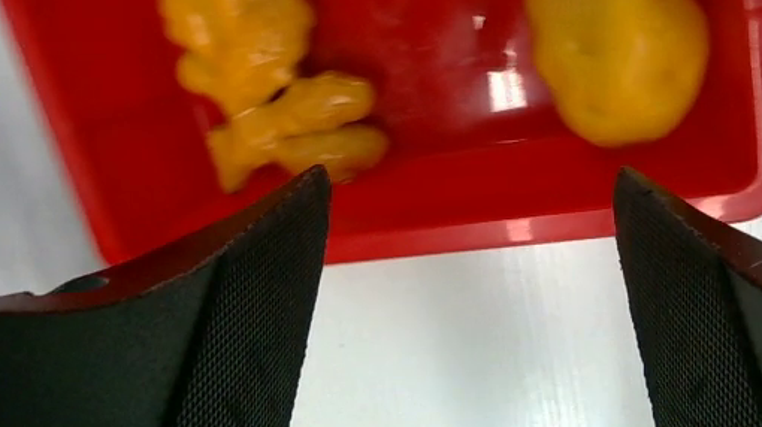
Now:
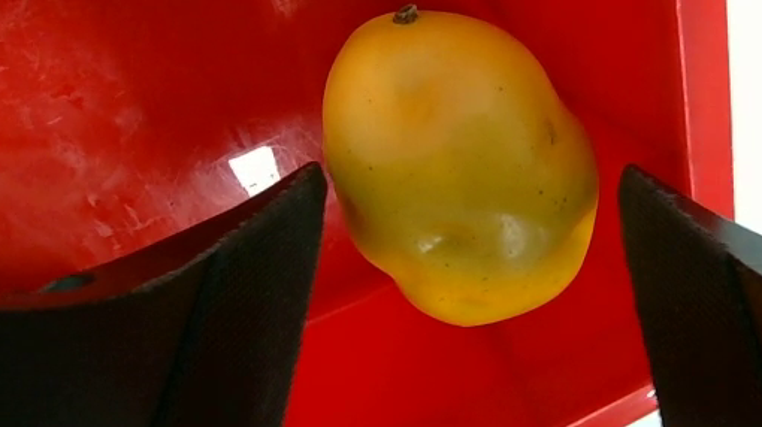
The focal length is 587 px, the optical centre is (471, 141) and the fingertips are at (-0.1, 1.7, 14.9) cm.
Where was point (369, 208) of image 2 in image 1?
[540, 29]
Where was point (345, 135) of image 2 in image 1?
out of view
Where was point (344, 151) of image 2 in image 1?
out of view
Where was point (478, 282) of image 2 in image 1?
[599, 89]
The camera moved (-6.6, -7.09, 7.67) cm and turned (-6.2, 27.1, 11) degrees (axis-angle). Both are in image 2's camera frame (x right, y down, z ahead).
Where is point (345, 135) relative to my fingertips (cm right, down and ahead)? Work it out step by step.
Same point in image 1: out of view, so can't triangulate
Estimated depth: about 13.8 cm
Right of the camera = (x - centre x) * depth / focal length = (345 - 471) * 13.8 / 587 = -3.0 cm
Down from the camera = (y - centre y) * depth / focal length = (135 - 141) * 13.8 / 587 = -0.1 cm
Offset = (right, down, depth) - fingertips = (-3.0, -0.1, 13.8) - (-0.1, 1.7, 14.9) = (-2.9, -1.8, -1.1) cm
Is that point where the fingertips would close? no
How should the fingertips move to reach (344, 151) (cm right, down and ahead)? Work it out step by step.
Same point in image 1: out of view, so can't triangulate
Estimated depth: about 13.9 cm
Right of the camera = (x - centre x) * depth / focal length = (344 - 471) * 13.9 / 587 = -3.0 cm
Down from the camera = (y - centre y) * depth / focal length = (151 - 141) * 13.9 / 587 = 0.2 cm
Offset = (right, down, depth) - fingertips = (-3.0, 0.2, 13.9) - (-0.1, 1.7, 14.9) = (-2.9, -1.5, -1.0) cm
Is that point where the fingertips would close? maybe
